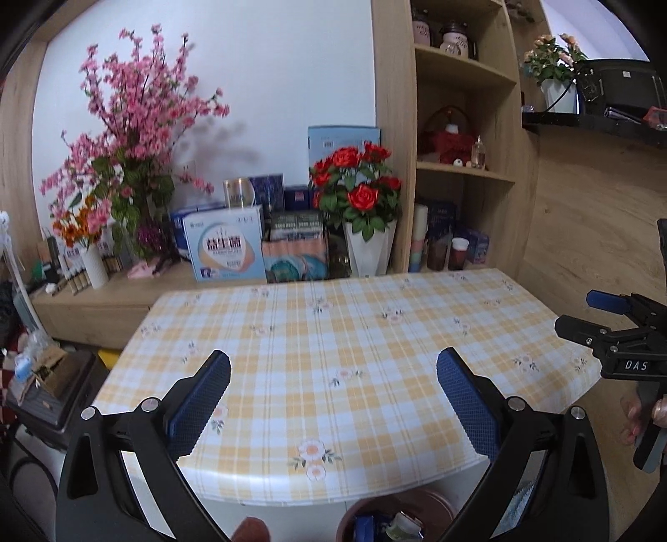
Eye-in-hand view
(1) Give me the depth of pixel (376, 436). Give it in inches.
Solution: 13.1 in
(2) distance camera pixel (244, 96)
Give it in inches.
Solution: 31.9 in
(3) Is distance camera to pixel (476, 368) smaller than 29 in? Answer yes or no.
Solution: Yes
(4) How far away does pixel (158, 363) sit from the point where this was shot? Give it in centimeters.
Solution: 44.7 cm
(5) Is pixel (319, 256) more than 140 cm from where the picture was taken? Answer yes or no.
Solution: No
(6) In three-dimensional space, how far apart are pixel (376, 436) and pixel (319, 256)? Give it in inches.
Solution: 21.1 in
